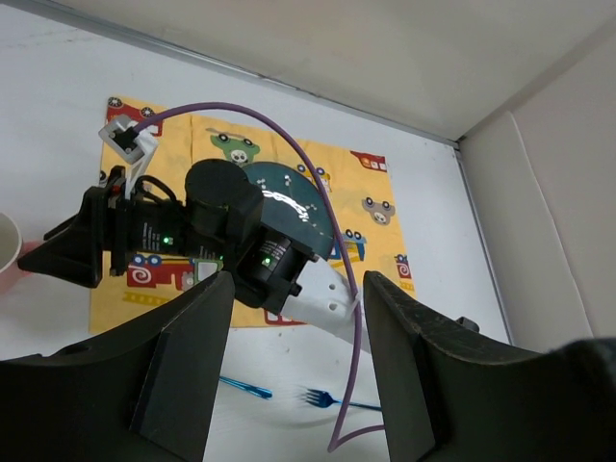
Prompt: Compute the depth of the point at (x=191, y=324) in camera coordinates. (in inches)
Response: 4 in

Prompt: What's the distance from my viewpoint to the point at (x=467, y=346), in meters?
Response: 0.07 m

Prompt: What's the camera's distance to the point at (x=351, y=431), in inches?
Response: 23 in

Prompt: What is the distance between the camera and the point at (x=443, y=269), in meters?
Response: 0.82 m

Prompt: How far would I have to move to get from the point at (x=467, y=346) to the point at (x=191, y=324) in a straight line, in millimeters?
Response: 67 mm

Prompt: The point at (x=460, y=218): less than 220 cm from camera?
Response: Yes

